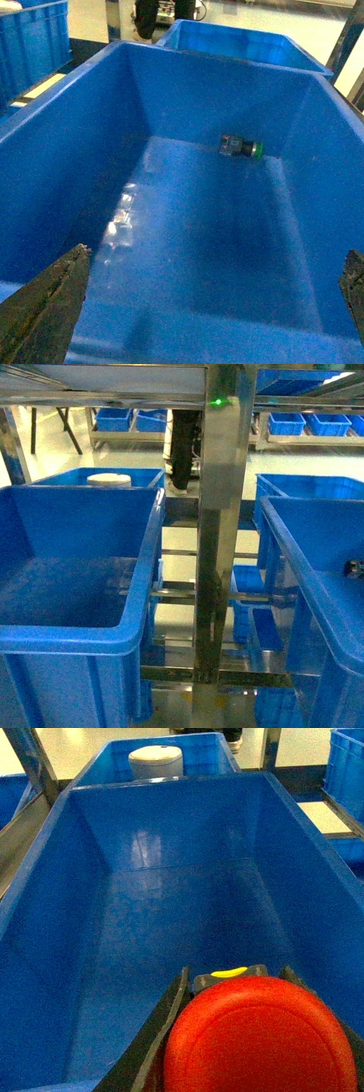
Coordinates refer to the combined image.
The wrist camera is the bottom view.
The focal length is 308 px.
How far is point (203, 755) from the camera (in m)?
0.876
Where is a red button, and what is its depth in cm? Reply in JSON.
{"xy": [260, 1039], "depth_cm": 6.1}
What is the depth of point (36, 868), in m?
0.353
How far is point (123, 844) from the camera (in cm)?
58.3
